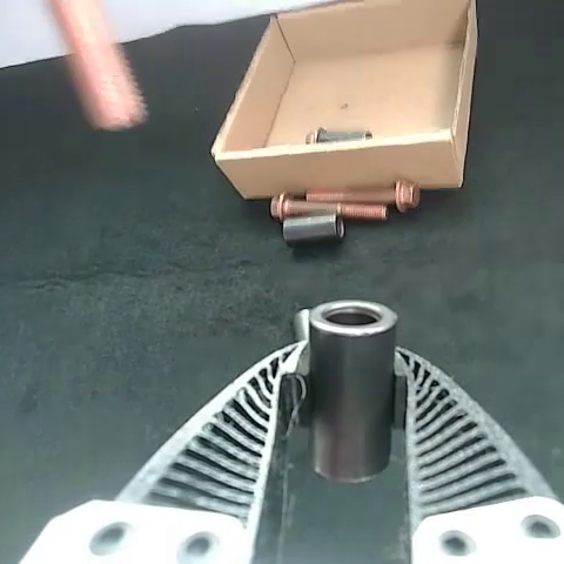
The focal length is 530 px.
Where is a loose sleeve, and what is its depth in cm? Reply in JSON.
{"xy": [314, 227], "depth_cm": 32.9}
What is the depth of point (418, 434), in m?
0.10
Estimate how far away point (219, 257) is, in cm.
35.0
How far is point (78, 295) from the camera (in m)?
0.37
